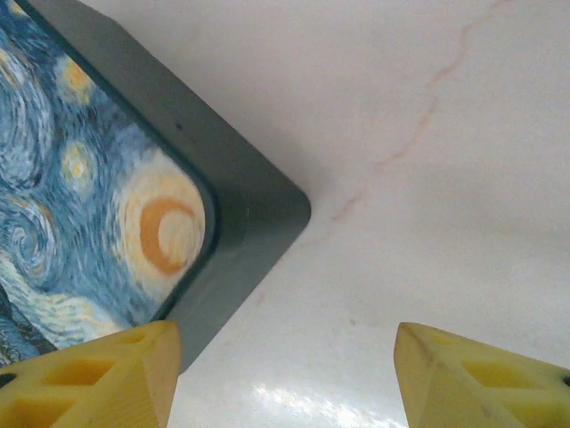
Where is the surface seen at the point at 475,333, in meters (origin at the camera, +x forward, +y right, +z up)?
(0.127, 0.071, -0.044)

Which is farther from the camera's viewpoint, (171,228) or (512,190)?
(512,190)

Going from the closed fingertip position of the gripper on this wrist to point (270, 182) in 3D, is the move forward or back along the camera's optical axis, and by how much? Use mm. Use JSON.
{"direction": "forward", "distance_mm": 30}

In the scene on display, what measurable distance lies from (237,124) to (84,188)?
8.2cm

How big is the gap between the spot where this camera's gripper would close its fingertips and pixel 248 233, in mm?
31

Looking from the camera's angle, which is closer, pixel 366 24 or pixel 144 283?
pixel 144 283

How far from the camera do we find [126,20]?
7.45 inches

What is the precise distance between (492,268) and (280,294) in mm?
85

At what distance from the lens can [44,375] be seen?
0.212 ft

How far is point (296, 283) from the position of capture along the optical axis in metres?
0.155

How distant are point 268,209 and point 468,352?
0.063 metres

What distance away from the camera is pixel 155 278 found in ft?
0.294

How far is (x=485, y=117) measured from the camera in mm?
123

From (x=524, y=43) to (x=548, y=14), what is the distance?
1.0cm

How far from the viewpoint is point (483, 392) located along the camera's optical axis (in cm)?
5.9

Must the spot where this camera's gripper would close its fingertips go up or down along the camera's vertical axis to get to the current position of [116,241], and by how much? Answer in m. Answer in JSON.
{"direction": "up", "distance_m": 0.026}

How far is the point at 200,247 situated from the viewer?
8.3 cm

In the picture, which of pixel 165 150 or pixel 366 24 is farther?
pixel 366 24

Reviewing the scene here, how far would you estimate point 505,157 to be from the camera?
0.121 meters

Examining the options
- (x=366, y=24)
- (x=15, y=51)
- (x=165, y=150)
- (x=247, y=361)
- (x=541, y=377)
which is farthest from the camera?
(x=247, y=361)

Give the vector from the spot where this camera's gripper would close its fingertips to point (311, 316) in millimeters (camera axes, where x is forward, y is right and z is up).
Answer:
(58, 11, -11)

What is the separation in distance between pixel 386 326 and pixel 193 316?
7.9 centimetres

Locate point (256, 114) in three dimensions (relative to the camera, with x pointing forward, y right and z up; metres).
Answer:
(0.160, -0.012, 0.045)

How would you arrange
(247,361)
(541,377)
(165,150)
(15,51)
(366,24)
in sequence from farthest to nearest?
(247,361)
(366,24)
(15,51)
(165,150)
(541,377)

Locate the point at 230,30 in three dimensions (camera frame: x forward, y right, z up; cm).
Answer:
(16.3, -2.4, 8.6)

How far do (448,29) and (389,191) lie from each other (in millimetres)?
62

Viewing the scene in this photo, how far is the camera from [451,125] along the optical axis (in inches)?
5.02
